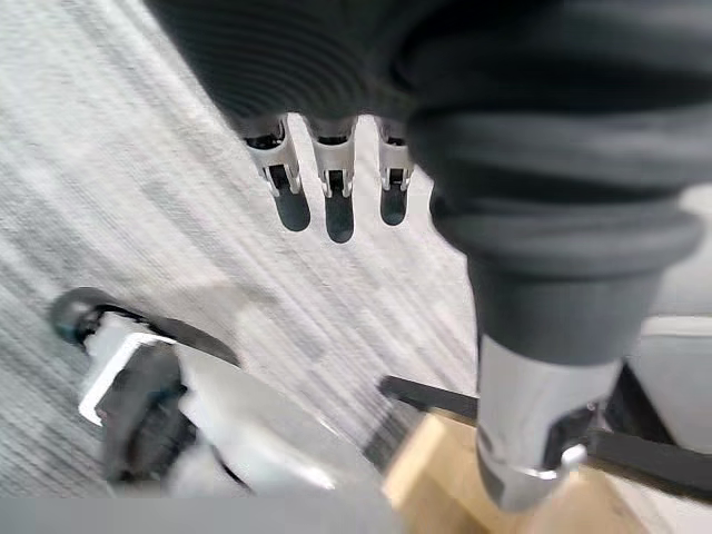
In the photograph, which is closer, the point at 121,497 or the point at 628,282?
the point at 628,282

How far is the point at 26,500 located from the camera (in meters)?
0.068

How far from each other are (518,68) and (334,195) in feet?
0.417

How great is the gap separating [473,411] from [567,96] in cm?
35.3

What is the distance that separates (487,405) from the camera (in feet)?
0.205

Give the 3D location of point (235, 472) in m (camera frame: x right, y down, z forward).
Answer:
(-0.032, 0.048, 0.082)

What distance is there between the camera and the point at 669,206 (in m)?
0.041

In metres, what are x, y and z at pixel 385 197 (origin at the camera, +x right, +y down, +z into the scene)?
(0.010, -0.041, 0.171)

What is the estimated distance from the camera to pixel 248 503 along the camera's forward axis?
0.071 meters

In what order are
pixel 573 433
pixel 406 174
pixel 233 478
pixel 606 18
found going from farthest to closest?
pixel 406 174, pixel 233 478, pixel 573 433, pixel 606 18

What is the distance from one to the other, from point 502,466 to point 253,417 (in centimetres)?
6.3

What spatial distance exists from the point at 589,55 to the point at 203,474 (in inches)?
4.41

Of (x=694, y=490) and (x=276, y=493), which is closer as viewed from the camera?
(x=276, y=493)

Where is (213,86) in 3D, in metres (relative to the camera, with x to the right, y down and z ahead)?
(-0.030, -0.037, 0.065)

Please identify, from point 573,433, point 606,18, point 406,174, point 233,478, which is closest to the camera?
point 606,18

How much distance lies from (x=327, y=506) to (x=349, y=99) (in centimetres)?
8.5

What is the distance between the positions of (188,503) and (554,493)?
0.269 m

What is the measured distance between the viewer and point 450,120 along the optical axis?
4.2 cm

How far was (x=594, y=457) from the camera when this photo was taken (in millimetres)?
219

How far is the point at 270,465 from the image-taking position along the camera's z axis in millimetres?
80

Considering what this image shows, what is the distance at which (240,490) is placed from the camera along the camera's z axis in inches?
3.06

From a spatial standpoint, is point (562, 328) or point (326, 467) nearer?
point (562, 328)

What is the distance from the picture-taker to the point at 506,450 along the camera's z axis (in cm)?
6.2
